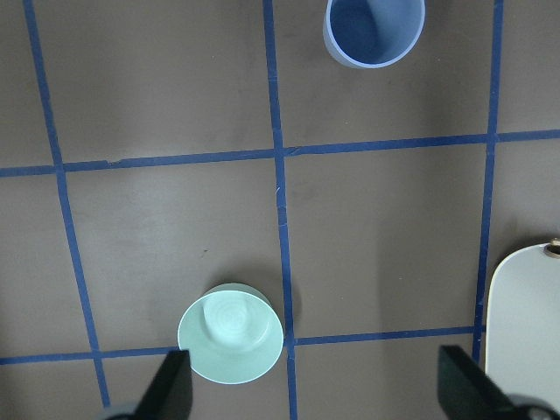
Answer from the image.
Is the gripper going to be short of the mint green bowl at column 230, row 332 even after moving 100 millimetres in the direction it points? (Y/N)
Y
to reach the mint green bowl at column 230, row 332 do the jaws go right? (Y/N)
N
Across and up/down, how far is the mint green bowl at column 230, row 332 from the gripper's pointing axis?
left by 76 millimetres, down by 130 millimetres
